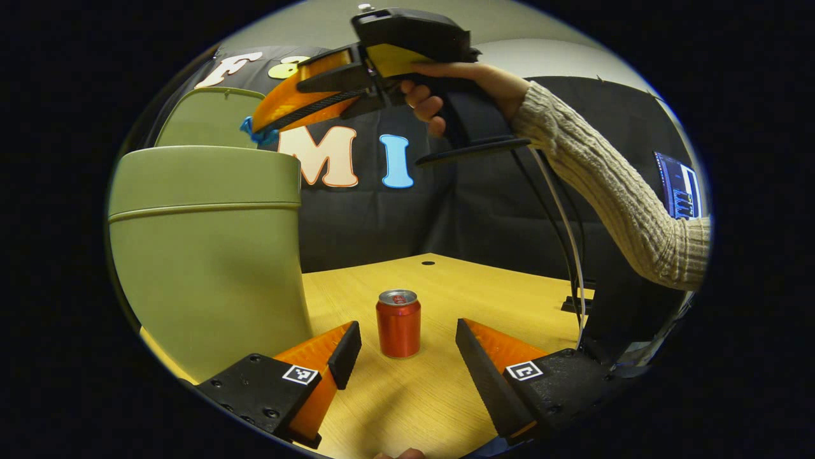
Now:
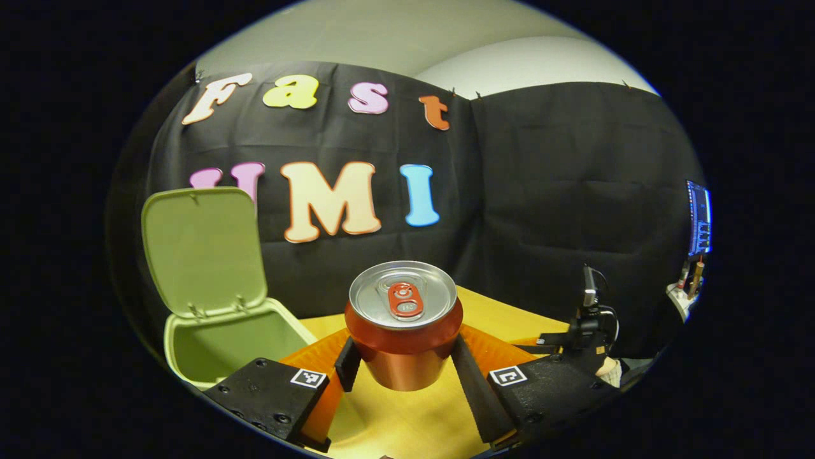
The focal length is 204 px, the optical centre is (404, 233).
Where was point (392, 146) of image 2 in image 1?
[374, 117]
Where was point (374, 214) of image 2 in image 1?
[353, 171]
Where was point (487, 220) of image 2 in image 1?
[459, 193]
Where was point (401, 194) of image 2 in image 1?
[379, 158]
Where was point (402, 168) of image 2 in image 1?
[382, 137]
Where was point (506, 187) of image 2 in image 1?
[478, 162]
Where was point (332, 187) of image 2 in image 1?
[317, 144]
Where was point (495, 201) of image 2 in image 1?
[467, 175]
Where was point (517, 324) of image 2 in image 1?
[495, 275]
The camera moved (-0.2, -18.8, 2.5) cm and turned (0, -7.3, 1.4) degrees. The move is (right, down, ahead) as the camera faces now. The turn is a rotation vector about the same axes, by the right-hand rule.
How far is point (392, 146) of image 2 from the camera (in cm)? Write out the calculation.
Same point in image 1: (374, 117)
Lens distortion: too large to triangulate
Depth ≈ 76.1 cm
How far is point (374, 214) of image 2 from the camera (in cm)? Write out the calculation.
Same point in image 1: (353, 171)
Lens distortion: too large to triangulate
Depth ≈ 73.6 cm
